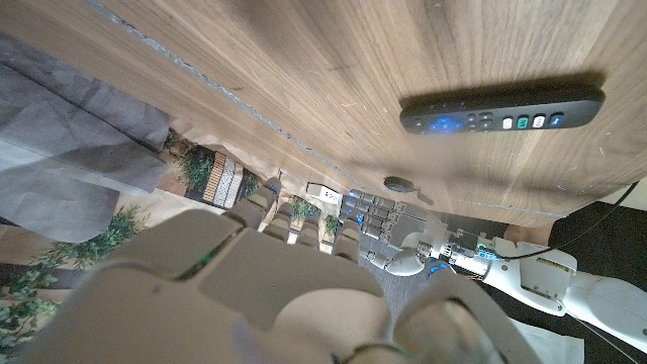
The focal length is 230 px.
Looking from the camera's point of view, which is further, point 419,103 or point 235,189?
point 235,189

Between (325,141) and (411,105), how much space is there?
7.51 inches

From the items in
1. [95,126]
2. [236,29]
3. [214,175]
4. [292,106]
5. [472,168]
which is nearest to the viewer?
[236,29]

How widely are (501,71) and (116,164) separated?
589mm

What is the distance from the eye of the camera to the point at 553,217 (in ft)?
1.62

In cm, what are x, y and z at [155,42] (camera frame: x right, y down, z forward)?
(-18.6, -14.7, 24.5)

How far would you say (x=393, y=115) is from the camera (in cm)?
26.2

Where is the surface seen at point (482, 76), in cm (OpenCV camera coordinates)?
(12.0, -8.1, 17.5)

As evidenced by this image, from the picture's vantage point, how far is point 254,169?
2.221ft

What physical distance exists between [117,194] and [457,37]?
0.56 metres

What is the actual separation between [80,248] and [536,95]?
0.64m

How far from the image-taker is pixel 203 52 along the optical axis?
0.784 ft

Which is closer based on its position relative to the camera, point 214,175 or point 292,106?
point 292,106

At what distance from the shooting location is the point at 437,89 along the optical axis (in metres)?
0.20

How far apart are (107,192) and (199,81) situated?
0.952 ft

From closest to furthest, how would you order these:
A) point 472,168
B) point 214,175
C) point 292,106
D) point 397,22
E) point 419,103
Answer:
point 397,22
point 419,103
point 292,106
point 472,168
point 214,175

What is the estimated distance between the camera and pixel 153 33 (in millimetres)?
232

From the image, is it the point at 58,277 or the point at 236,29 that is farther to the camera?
the point at 58,277

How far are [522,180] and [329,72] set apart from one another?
0.34 metres

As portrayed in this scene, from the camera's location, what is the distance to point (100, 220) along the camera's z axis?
405 millimetres

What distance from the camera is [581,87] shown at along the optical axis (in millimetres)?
159

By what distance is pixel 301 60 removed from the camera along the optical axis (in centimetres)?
21.2

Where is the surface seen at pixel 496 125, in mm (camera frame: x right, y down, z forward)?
(145, -51, 194)
